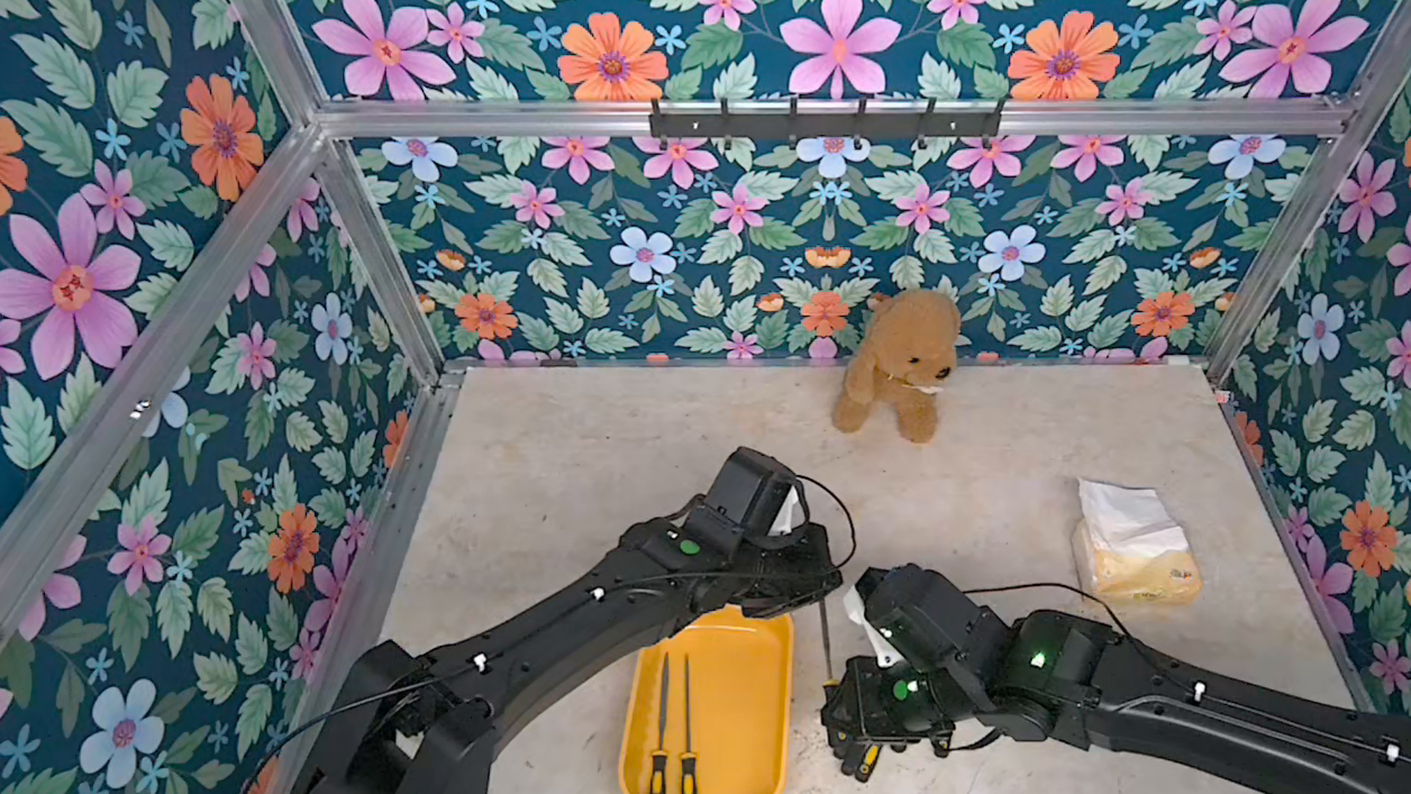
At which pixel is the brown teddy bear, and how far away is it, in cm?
(904, 358), 101.8 cm
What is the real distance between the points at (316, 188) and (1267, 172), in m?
1.171
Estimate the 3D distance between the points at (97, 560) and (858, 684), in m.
0.645
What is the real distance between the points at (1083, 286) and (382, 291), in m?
0.980
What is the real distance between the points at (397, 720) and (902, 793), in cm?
54.7
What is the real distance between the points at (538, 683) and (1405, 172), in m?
1.019
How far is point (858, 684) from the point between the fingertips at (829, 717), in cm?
10.9
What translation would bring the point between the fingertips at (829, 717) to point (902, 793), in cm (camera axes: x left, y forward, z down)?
-8.0, 8.8, 10.8
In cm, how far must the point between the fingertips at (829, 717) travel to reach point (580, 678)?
29.8
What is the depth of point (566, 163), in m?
1.012
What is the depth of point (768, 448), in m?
1.141
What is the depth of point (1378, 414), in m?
0.944
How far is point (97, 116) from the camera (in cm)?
68.4
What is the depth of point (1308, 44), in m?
0.907
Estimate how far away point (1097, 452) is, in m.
1.135
